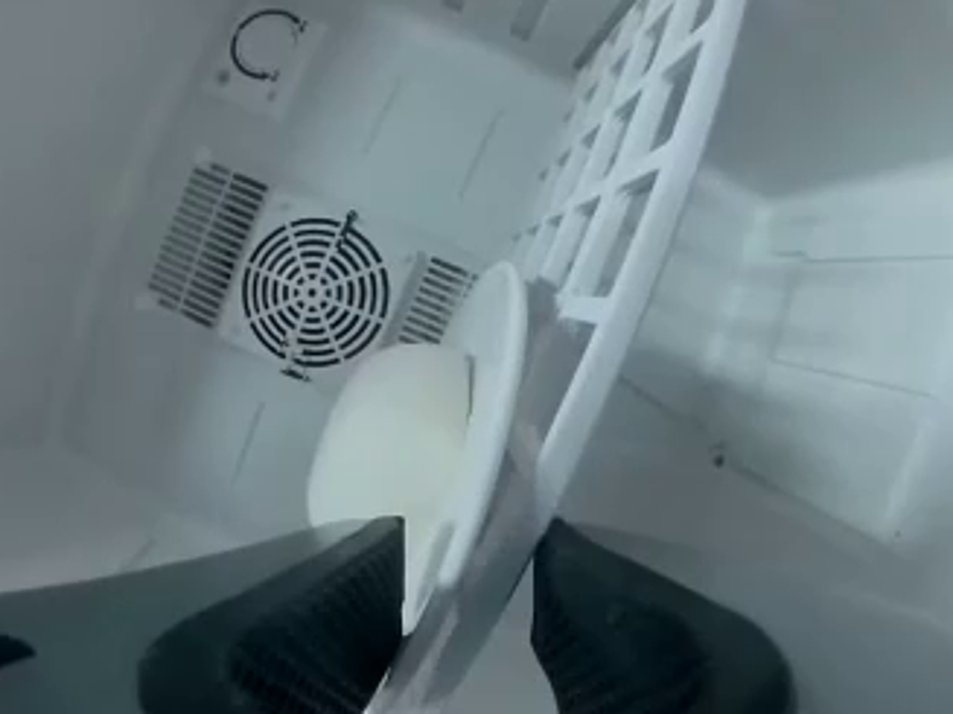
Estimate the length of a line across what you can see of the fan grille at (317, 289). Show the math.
Actual size ≈ 8.6 cm
Edge pixels: (251, 334), (377, 250)
Apparent size = √((377 - 251)² + (334 - 250)²) = 151 px
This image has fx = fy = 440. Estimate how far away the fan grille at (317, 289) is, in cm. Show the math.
Distance from the camera = focal length · actual size / apparent size = 440 · 8.6 / 151 = 25.1 cm
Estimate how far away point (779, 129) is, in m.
0.200
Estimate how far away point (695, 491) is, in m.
0.244
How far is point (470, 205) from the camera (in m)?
0.248
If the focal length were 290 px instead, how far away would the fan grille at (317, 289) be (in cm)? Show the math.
Distance from the camera = focal length · actual size / apparent size = 290 · 8.6 / 151 = 16.5 cm
